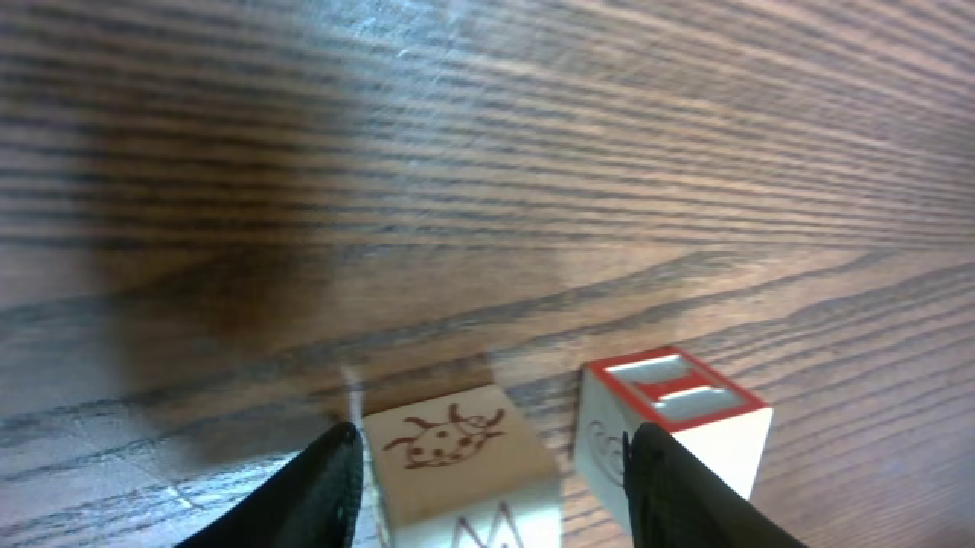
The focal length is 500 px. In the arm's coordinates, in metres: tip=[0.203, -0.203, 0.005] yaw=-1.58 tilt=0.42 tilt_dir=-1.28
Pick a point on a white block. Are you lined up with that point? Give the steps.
White block: at (468, 480)
Going straight down, the gripper lands at: (485, 449)
Offset right in the picture ≈ -0.007 m
Offset up in the picture ≈ 0.003 m
Picture right, in the arm's axes = (cos(yaw), sin(yaw)) = (cos(-1.58), sin(-1.58)) = (-0.009, -1.000)
Picture up, in the arm's axes = (-sin(yaw), cos(yaw)) = (1.000, -0.009)
Move = offset right · picture right + offset up · picture up = -0.007 · (-0.009, -1.000) + 0.003 · (1.000, -0.009) = (0.003, 0.007) m
Target = tip + move = (0.203, -0.203) + (0.003, 0.007) = (0.206, -0.196) m
Distance to move = √(0.003² + 0.007²) = 0.008 m
Lined up (within 0.02 m)? 0.008 < 0.02, so yes
